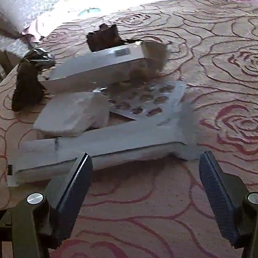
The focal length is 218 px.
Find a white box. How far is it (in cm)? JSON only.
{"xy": [105, 69], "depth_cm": 19.5}
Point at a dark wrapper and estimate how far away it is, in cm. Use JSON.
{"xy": [28, 84], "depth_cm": 21.3}
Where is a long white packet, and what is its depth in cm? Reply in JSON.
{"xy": [105, 147], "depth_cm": 14.7}
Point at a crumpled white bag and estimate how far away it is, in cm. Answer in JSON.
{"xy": [74, 115], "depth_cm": 17.0}
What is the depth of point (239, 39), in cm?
25.6
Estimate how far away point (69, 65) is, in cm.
20.1
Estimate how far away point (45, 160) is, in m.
0.146
